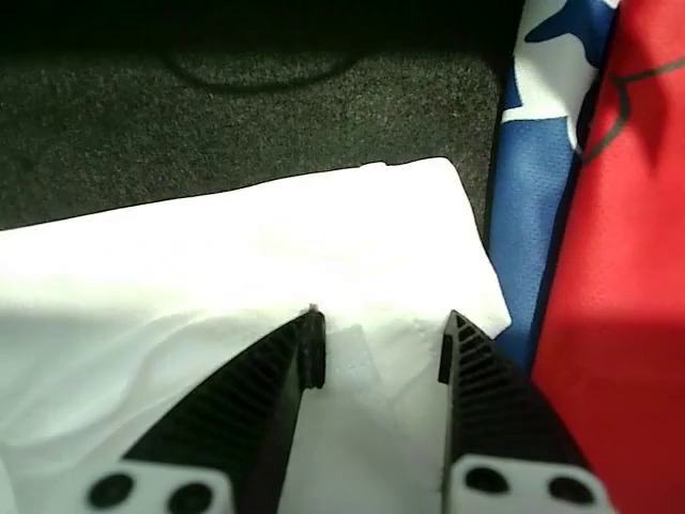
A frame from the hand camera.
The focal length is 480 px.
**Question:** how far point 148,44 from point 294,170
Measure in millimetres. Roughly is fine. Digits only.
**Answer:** 64

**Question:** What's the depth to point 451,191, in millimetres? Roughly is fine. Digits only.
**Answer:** 155

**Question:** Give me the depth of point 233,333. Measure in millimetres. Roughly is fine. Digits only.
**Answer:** 143

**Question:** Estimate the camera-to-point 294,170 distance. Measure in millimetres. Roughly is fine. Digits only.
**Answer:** 162

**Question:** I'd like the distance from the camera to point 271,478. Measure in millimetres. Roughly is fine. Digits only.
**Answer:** 92

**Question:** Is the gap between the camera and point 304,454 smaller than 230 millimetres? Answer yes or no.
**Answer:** Yes.

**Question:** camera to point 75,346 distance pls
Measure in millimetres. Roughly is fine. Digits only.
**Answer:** 145

